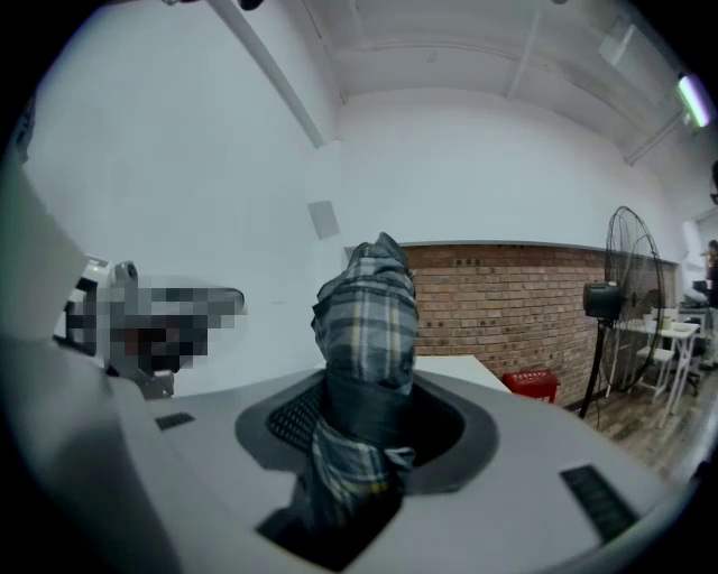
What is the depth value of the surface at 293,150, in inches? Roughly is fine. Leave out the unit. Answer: 30
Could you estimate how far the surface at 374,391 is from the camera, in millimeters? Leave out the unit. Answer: 77
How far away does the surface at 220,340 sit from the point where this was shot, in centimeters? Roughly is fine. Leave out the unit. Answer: 41
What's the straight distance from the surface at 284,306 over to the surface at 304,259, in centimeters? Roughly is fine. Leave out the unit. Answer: 30
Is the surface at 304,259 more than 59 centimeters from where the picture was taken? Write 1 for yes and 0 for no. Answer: 1
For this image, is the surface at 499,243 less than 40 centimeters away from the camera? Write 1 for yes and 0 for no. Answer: 0
